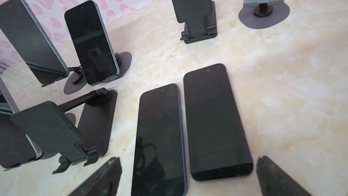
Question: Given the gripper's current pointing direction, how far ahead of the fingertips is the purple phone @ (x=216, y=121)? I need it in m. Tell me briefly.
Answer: 0.083 metres ahead.

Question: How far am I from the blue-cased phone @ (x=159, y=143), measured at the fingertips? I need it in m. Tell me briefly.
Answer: 0.110 metres from the fingertips.

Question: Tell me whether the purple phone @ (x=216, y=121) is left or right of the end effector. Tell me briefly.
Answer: Confirmed: right.

